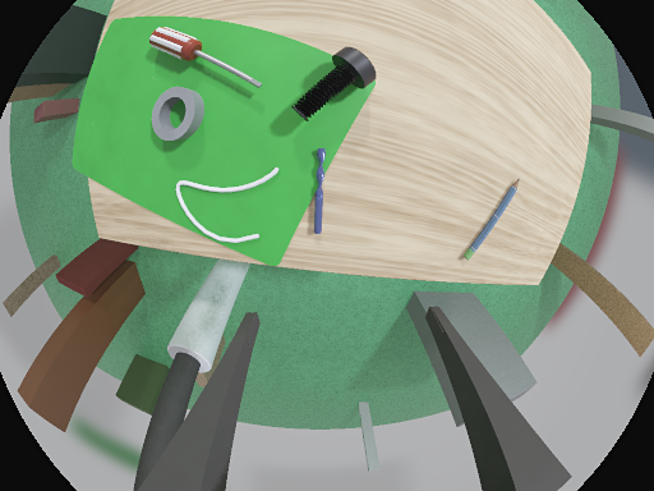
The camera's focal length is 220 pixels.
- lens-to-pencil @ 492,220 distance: 22 cm.
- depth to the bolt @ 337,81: 13 cm.
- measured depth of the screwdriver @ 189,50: 11 cm.
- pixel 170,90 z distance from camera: 12 cm.
